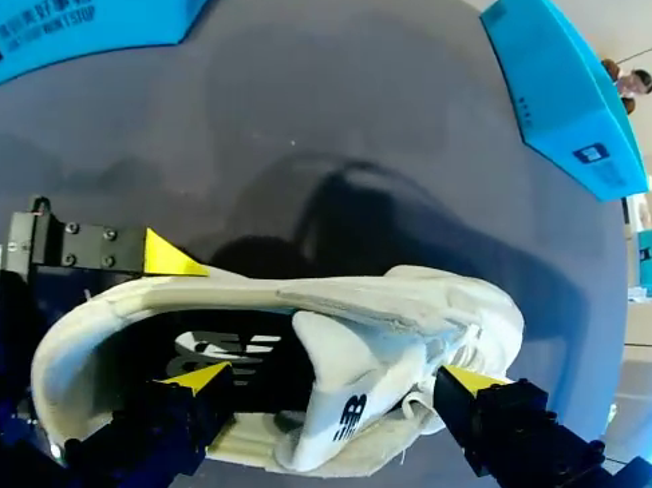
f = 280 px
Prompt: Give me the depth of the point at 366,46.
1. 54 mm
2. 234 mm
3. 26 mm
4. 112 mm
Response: 2. 234 mm

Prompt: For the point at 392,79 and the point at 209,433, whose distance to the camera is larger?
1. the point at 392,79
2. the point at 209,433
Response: 1. the point at 392,79

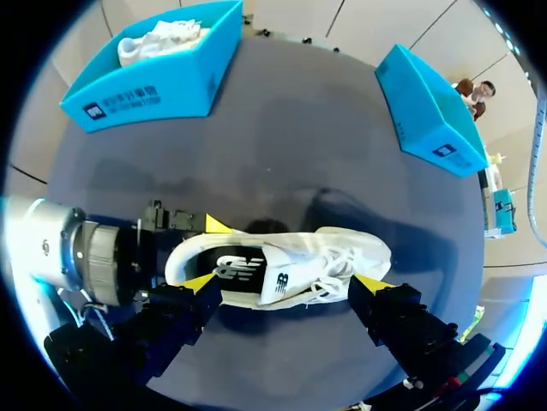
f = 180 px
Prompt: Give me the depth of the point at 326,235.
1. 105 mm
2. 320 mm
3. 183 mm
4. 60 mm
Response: 3. 183 mm

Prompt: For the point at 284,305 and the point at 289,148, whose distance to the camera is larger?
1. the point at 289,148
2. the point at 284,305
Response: 1. the point at 289,148

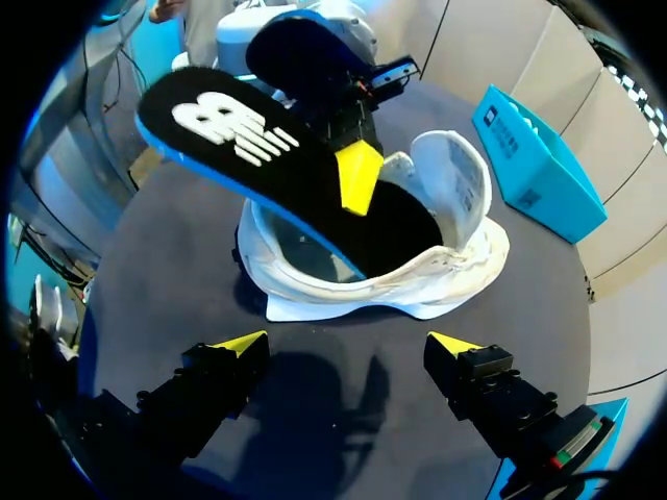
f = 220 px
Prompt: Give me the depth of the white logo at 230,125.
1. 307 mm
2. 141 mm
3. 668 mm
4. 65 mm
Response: 4. 65 mm

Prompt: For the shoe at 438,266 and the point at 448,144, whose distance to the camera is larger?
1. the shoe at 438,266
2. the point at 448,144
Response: 1. the shoe at 438,266

